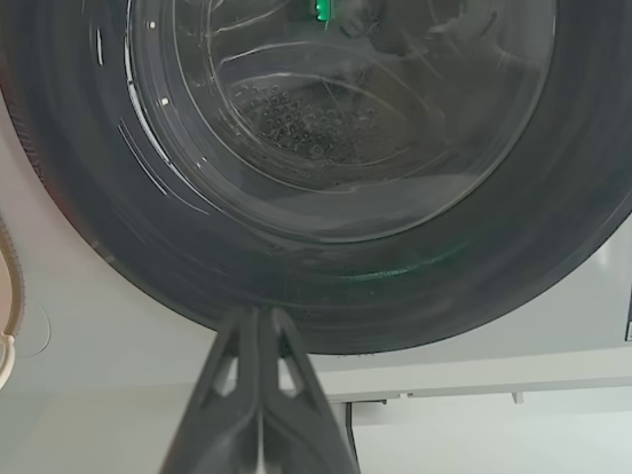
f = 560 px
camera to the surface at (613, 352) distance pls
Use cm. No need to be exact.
48 cm
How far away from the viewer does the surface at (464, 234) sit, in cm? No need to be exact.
42 cm
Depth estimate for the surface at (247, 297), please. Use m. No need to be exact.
0.44 m
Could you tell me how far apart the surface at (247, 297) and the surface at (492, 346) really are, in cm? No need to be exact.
21 cm
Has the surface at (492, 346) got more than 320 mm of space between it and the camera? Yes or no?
yes
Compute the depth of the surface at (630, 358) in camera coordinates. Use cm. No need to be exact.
49 cm
